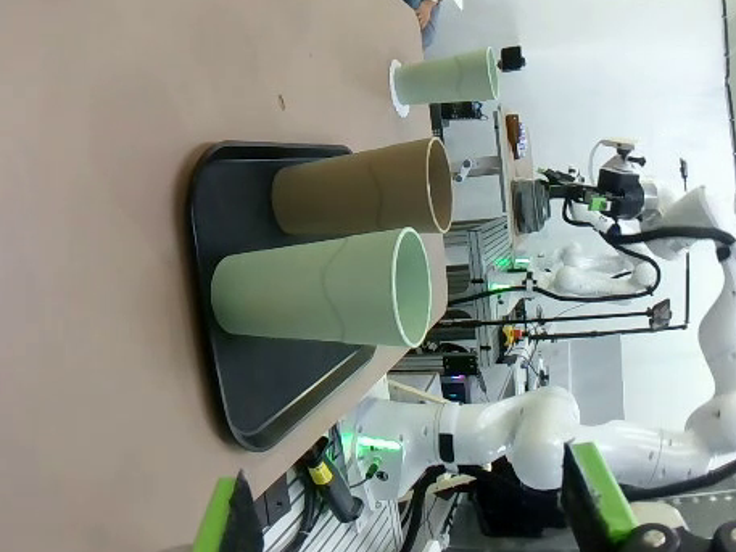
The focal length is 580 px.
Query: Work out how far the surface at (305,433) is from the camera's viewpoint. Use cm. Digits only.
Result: 59.5
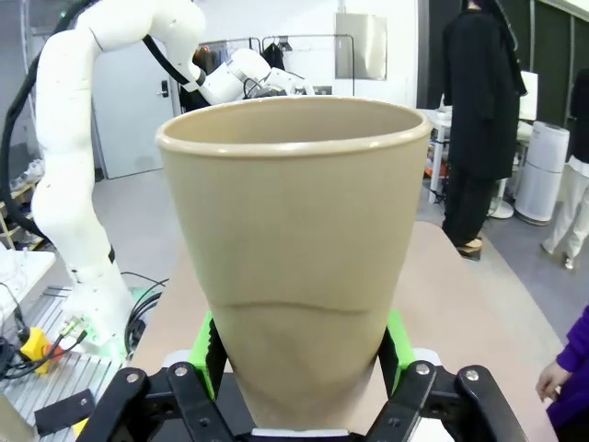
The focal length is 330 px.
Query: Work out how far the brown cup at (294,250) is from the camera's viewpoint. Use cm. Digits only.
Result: 7.1
